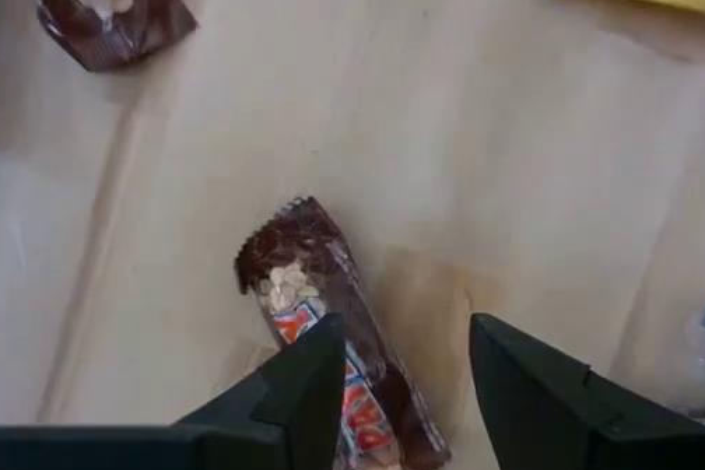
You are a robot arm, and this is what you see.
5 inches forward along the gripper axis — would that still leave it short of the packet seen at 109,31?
Nope
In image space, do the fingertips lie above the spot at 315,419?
Yep
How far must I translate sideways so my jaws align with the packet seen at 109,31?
Left 3.7 inches
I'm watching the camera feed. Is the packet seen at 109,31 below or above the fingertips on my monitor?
Above
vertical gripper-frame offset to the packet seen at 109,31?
Up 2.9 inches
